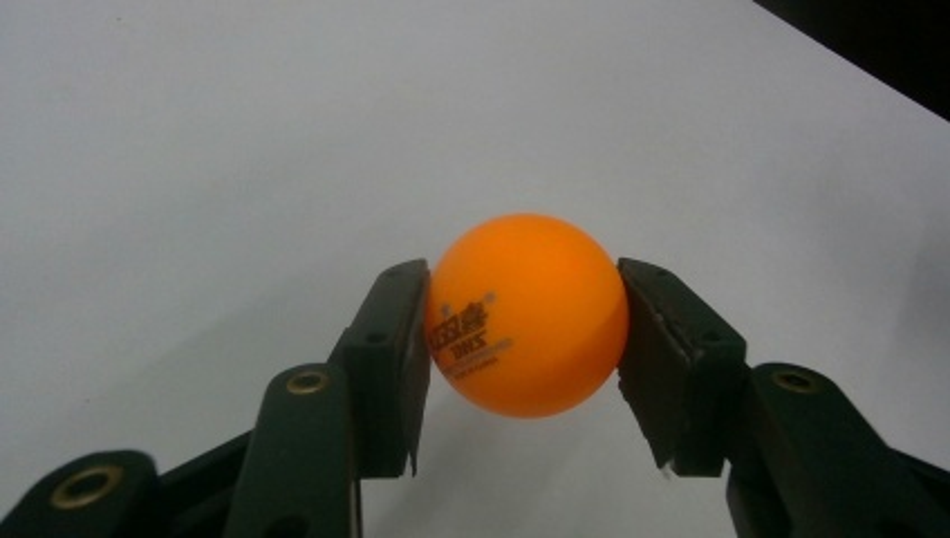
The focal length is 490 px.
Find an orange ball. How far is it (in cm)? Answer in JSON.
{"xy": [525, 308], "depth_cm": 6.9}
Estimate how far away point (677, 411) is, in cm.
6.9
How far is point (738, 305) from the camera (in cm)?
20.2
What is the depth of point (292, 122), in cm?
19.7
